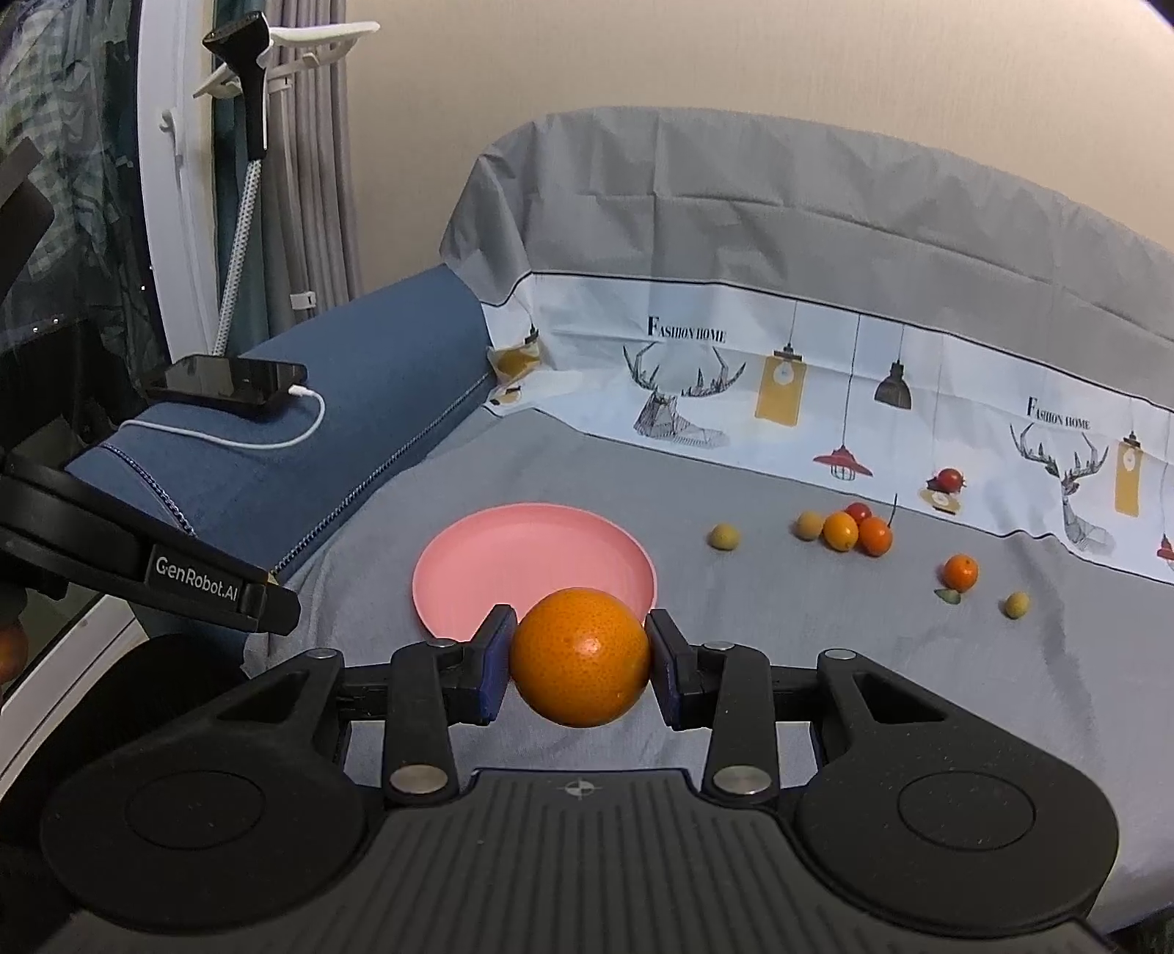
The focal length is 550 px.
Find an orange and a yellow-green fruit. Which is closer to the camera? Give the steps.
Orange: at (580, 654), depth ≈ 11.7 cm
Yellow-green fruit: at (723, 538), depth ≈ 51.8 cm
Depths: 11.7 < 51.8
Closer to the camera: orange
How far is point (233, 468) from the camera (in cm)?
36.6
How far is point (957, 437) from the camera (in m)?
0.648
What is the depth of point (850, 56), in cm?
57.9
